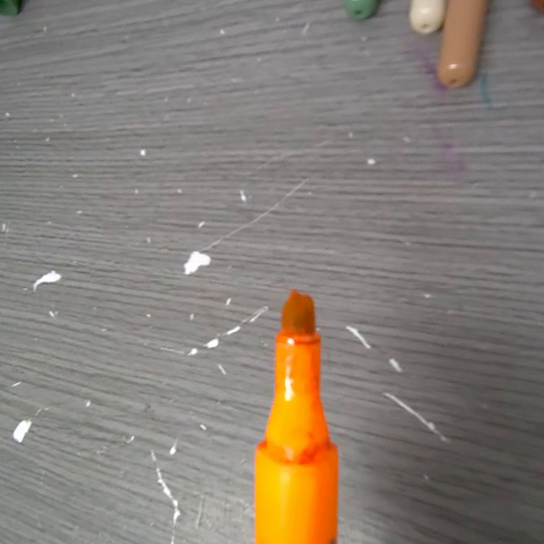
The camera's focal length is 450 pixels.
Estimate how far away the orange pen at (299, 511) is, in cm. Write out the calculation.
Real size ~ 1.4 cm
Opposite edges: (256, 511), (337, 511)
Apparent size = 337 - 256 = 81 px
Distance from the camera = focal length * real size / apparent size = 450 * 1.4 / 81 = 7.8 cm
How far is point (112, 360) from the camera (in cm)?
17.5
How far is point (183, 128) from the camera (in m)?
0.169
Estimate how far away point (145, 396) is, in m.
0.167
